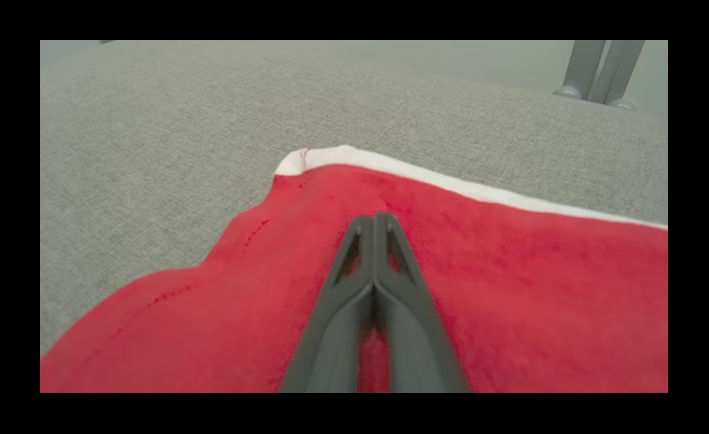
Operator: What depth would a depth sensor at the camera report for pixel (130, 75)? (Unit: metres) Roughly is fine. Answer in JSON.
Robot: {"answer_m": 0.34}
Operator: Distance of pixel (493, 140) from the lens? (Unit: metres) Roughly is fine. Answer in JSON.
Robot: {"answer_m": 0.21}
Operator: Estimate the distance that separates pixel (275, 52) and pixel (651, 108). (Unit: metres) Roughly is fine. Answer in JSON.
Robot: {"answer_m": 0.47}
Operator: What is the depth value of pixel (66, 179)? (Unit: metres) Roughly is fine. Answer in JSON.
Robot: {"answer_m": 0.22}
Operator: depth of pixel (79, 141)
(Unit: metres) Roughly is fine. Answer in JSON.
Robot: {"answer_m": 0.25}
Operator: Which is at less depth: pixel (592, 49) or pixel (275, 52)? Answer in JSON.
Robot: {"answer": "pixel (275, 52)"}
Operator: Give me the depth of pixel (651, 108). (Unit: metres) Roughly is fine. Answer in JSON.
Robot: {"answer_m": 0.47}
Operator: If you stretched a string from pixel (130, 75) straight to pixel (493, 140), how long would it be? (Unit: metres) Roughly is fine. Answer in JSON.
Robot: {"answer_m": 0.31}
